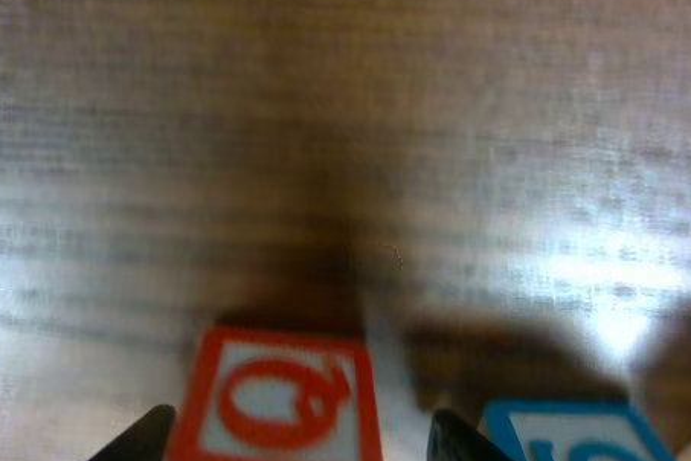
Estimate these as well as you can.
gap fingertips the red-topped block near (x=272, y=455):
1.0 in
